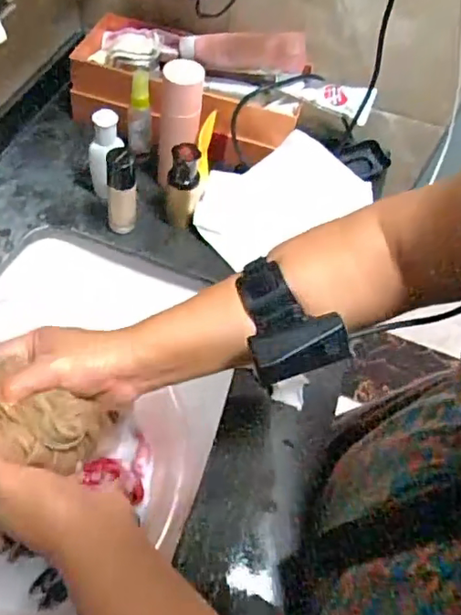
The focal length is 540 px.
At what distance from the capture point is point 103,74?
2.133ft

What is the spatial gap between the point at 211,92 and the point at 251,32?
11.6cm

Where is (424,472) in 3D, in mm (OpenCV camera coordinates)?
(112, 94, 351)

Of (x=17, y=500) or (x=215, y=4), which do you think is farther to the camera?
(x=215, y=4)

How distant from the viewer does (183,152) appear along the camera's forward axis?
57.5cm

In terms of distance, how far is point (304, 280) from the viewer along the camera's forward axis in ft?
1.365

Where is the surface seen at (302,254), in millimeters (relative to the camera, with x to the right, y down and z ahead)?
(54, -44, 424)

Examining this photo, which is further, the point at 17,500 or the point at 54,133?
the point at 54,133

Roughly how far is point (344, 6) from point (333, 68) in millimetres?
82

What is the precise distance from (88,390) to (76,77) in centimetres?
43.5

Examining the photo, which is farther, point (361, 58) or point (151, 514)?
point (361, 58)

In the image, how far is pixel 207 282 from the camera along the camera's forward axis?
639mm

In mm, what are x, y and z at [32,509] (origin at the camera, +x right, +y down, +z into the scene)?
(-127, 124, 349)

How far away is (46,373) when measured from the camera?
1.330 ft

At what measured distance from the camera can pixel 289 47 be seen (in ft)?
2.204

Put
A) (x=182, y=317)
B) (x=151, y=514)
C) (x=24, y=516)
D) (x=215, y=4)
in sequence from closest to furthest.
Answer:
(x=24, y=516) < (x=182, y=317) < (x=151, y=514) < (x=215, y=4)

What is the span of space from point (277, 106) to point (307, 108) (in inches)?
1.76

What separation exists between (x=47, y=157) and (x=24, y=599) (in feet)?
1.593

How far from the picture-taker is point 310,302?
41.0cm

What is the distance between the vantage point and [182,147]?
0.577 metres

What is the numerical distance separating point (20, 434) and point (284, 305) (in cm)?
21.1

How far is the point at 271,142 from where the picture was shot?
69.3 centimetres

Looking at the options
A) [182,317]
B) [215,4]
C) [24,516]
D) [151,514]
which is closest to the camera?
[24,516]
